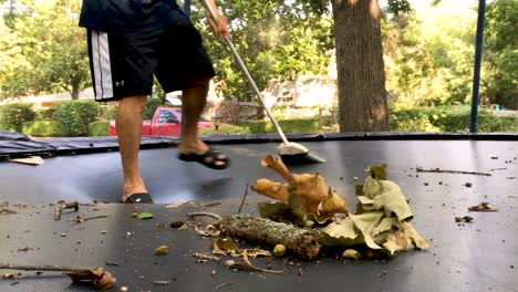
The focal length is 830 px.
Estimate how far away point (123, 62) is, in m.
3.293
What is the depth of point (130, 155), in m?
3.238
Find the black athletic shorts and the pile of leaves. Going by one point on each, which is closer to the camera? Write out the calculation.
Black athletic shorts: pixel (145, 61), depth: about 332.3 cm
Pile of leaves: pixel (334, 211), depth: about 243.7 cm
Comparison: 243.7 < 332.3
Closer to the camera: pile of leaves
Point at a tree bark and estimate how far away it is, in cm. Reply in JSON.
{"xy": [272, 233], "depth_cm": 232.5}
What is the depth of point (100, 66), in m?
3.302
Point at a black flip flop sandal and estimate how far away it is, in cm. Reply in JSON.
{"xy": [205, 155], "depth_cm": 368.1}
